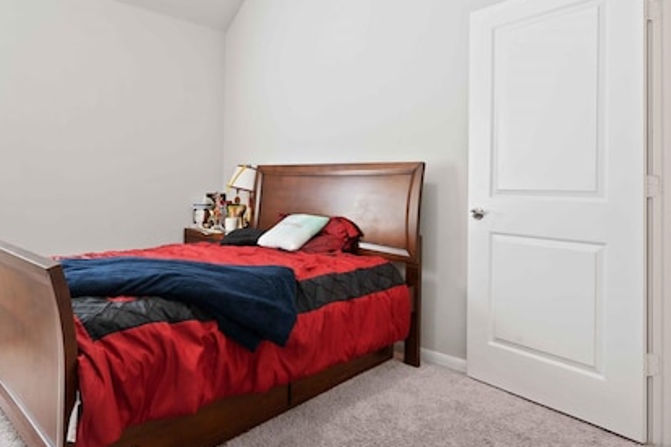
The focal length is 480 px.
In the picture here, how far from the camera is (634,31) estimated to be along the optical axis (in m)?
2.13

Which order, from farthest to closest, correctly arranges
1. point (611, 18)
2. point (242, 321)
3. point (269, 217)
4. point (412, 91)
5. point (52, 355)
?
point (269, 217)
point (412, 91)
point (611, 18)
point (242, 321)
point (52, 355)

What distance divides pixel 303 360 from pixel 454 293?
1.20 metres

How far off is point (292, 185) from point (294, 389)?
67.5 inches

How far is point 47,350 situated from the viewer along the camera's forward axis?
1.47m

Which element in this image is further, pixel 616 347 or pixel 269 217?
pixel 269 217

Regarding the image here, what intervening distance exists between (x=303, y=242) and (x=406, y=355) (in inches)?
35.8

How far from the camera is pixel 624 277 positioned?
2.24 metres

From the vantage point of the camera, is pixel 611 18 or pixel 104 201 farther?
pixel 104 201

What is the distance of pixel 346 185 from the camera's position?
10.9 feet

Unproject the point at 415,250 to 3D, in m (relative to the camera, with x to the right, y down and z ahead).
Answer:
(0.46, 0.15, 2.94)

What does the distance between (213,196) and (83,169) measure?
3.65ft

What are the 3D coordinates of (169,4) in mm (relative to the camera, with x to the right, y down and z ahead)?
(-1397, -1844, 3730)

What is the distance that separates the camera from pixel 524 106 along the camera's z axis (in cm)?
252

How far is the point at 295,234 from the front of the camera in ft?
10.2

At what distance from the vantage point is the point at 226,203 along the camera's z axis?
13.4 feet

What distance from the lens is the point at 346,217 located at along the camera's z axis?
3.26 m

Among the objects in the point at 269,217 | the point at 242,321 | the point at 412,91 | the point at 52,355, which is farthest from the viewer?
the point at 269,217

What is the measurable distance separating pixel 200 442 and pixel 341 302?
91cm

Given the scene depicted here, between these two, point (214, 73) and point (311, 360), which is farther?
point (214, 73)

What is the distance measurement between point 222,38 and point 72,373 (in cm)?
372

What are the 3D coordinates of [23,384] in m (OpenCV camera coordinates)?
(-1.15, 0.59, 1.68)

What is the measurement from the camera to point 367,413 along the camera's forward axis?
2.34 metres
